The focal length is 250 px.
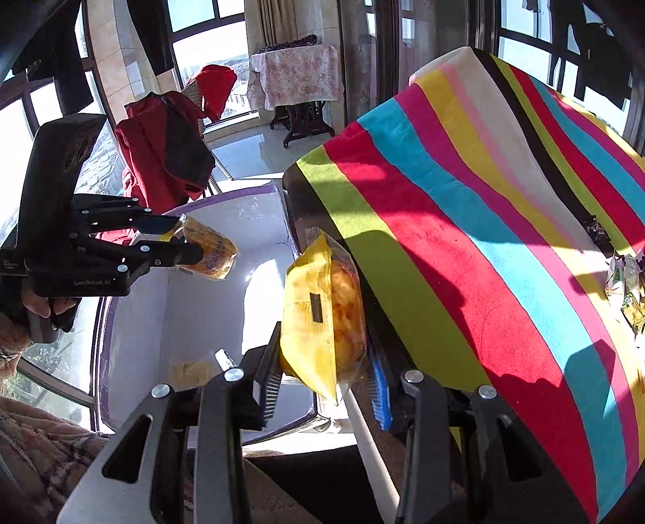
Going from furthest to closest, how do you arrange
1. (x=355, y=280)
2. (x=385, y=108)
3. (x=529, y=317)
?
(x=385, y=108)
(x=529, y=317)
(x=355, y=280)

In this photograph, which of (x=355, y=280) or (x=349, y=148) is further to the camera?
(x=349, y=148)

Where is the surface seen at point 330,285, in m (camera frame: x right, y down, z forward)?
(0.003, 0.007, 0.101)

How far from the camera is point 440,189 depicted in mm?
254

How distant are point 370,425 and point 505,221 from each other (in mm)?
245

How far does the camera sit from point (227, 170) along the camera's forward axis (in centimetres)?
158.3

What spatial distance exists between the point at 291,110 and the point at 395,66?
856mm

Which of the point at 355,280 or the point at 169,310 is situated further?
the point at 169,310

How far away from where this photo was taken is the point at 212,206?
0.35 m

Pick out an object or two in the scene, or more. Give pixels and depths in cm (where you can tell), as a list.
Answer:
- dark packet [597,230]
- chair [195,93]: 70.4 cm
- box [190,319]: 34.2 cm

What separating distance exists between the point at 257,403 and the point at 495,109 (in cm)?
43.0

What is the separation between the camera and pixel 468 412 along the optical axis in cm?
6.2

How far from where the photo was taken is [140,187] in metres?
0.44

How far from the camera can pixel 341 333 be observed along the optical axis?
0.09m

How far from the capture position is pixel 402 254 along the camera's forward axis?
0.657 feet

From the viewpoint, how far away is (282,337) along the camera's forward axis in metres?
0.10

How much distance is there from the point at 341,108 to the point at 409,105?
1645 mm

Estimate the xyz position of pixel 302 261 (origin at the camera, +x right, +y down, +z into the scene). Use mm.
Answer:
(-10, -3, 114)
